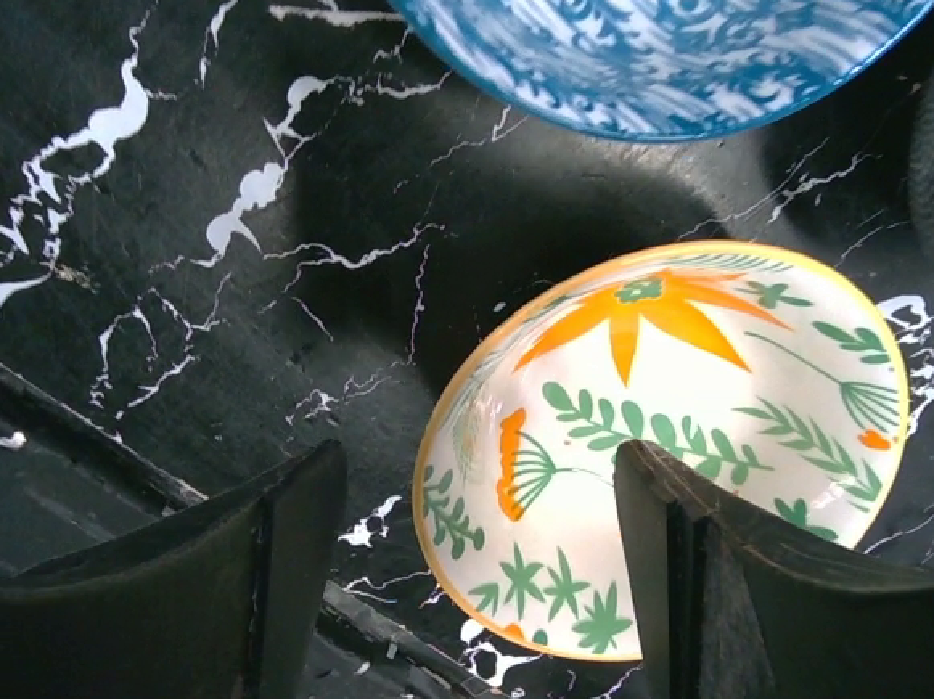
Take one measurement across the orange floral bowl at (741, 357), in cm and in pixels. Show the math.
True size ≈ 11.9 cm
Edges: (427, 560), (883, 322)
Size in pixels = √((883 - 427)² + (560 - 322)²) = 514 px
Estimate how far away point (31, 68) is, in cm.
14.3
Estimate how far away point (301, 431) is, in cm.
19.6
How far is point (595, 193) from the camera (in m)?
0.17
